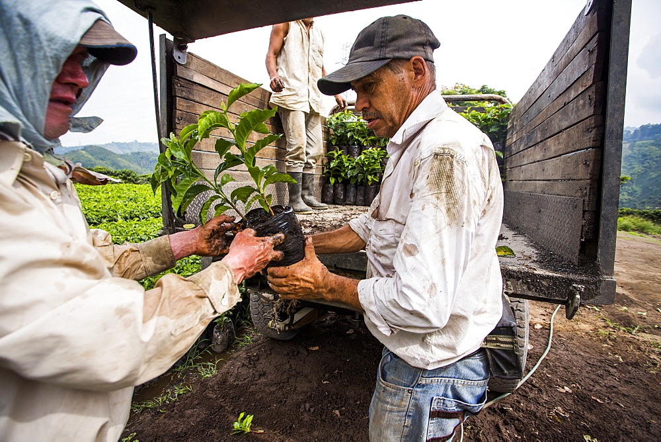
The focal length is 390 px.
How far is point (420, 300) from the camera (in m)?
0.992
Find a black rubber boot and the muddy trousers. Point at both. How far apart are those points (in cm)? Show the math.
Black rubber boot: at (297, 195), depth ≈ 287.9 cm
Muddy trousers: at (301, 139), depth ≈ 286.7 cm
Offset in the image plane ≈ 41.4 cm
Depth offset = 287.9 - 286.7 = 1.2 cm
Total distance = √(offset in the image plane² + depth offset²) = √(41.4² + 1.2²) = 41.4 cm
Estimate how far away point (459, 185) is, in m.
1.006
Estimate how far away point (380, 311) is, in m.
1.079
